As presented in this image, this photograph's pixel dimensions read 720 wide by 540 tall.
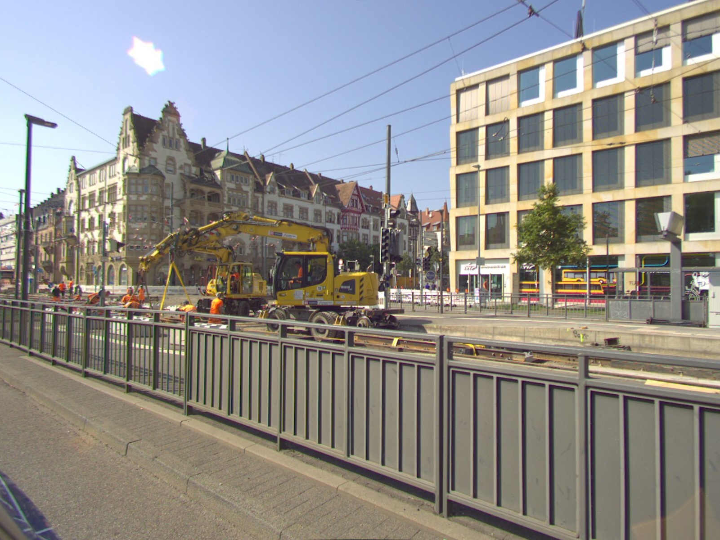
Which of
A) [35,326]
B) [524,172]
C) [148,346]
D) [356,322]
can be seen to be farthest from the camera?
[524,172]

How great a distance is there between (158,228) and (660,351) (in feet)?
195

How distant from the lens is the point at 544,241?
26.9 metres

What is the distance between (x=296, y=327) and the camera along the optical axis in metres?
17.6

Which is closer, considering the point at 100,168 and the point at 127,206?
the point at 127,206

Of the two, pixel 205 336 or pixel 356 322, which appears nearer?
pixel 205 336

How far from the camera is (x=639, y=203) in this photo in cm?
3051

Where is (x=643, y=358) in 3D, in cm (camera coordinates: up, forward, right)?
(-196, 1017, 646)

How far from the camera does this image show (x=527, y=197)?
35.6 meters

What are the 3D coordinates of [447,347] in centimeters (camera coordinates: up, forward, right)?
(-198, 1182, 230)

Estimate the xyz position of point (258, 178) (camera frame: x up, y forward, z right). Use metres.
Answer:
(14.77, 74.58, -16.73)

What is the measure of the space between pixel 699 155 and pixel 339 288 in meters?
26.8

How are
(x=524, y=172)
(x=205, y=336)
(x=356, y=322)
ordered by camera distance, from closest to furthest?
1. (x=205, y=336)
2. (x=356, y=322)
3. (x=524, y=172)

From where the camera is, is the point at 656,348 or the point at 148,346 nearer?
the point at 148,346

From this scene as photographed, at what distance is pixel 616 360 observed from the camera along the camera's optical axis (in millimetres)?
10216

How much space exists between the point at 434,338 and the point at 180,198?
57.2 metres

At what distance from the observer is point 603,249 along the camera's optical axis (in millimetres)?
31633

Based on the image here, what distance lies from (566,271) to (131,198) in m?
52.1

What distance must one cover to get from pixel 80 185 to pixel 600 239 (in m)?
75.3

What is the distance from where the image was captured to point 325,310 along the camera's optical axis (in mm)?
16264

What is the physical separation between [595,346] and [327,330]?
25.9 feet

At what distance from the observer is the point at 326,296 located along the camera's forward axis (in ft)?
51.3

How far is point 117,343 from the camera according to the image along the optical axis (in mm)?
10521
